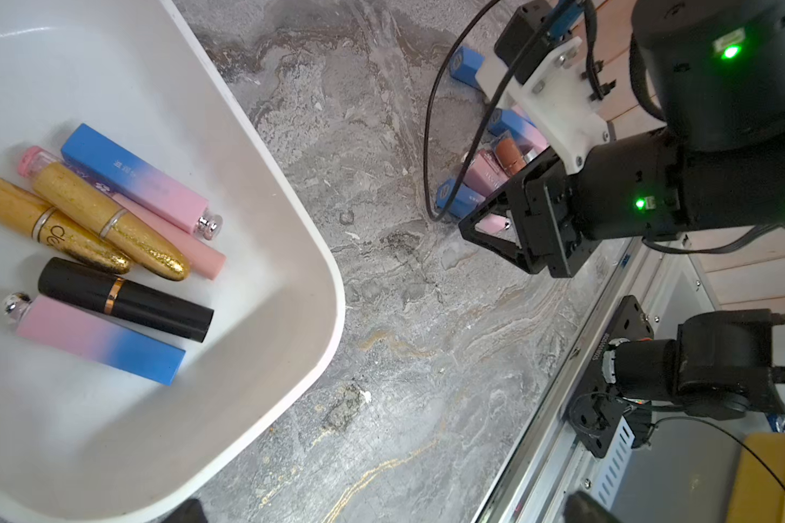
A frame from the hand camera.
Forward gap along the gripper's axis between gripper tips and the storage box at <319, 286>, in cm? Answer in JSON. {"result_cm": 13.2}
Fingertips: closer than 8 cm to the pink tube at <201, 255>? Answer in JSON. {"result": false}
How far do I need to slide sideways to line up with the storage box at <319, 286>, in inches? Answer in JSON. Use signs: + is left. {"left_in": 1.5}
